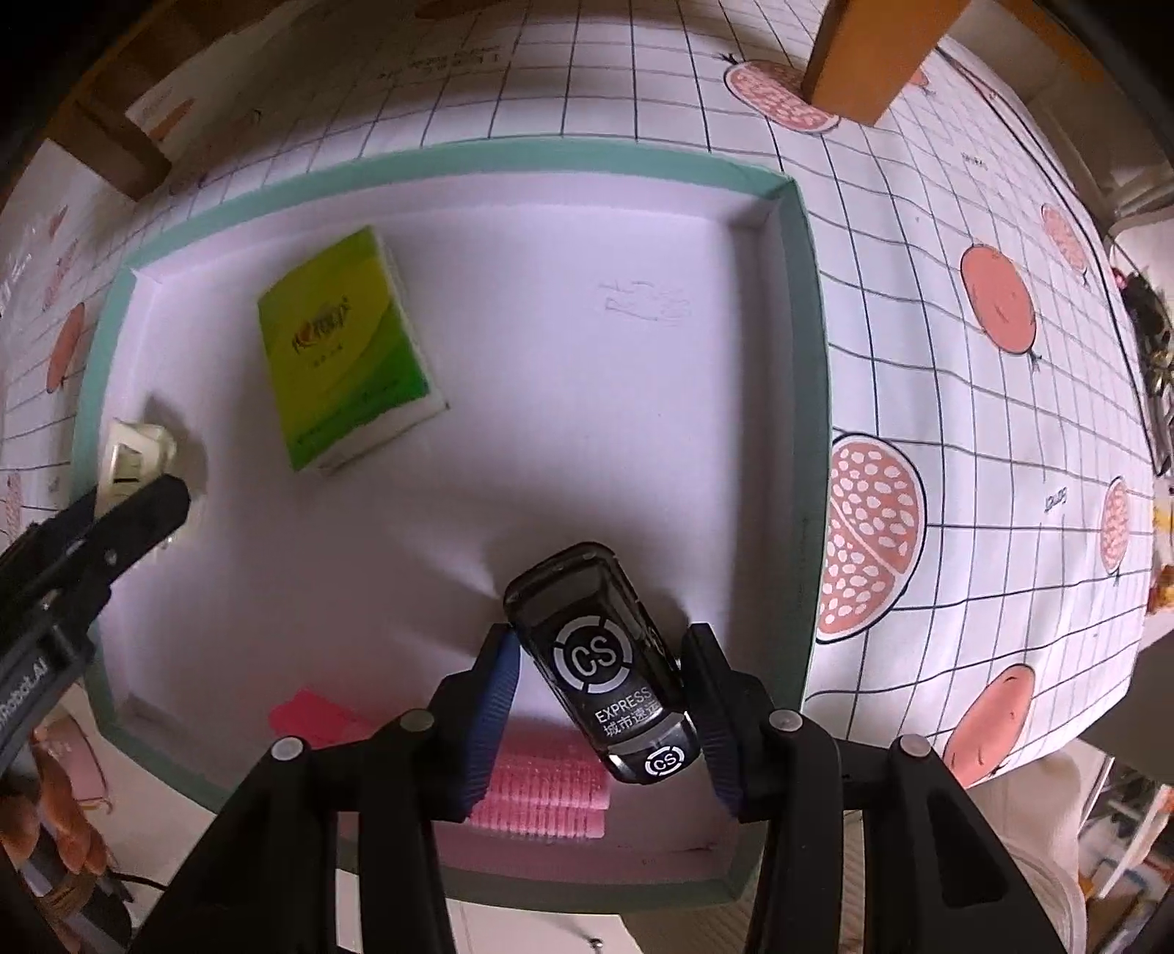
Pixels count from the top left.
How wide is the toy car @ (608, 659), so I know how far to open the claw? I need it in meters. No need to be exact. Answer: 0.03 m
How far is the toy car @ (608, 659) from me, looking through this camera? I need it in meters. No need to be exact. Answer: 0.10 m
